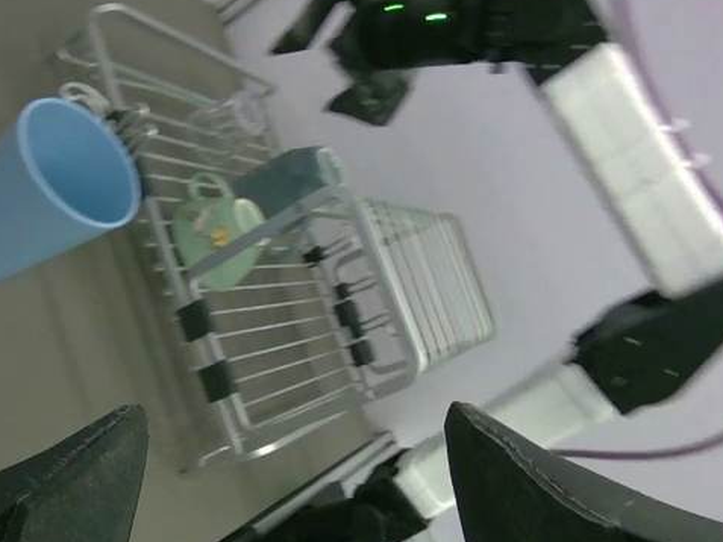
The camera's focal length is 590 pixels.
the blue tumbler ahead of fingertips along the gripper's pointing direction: 199 mm
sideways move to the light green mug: 82 mm to the left
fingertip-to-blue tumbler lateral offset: 148 mm to the left
